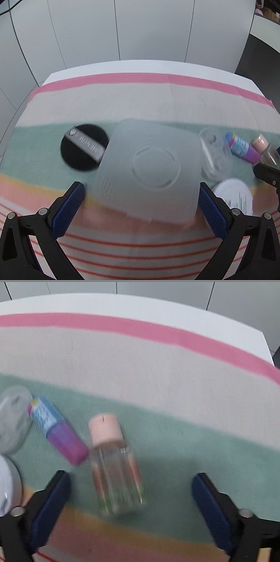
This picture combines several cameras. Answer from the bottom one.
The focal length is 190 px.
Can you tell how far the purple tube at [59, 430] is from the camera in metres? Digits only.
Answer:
0.115
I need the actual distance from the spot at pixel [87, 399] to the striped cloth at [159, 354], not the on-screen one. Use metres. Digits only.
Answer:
0.080
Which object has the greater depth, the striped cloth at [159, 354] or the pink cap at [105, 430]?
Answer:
striped cloth
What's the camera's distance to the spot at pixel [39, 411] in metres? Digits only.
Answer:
0.119
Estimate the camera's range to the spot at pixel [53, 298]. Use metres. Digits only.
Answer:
0.225
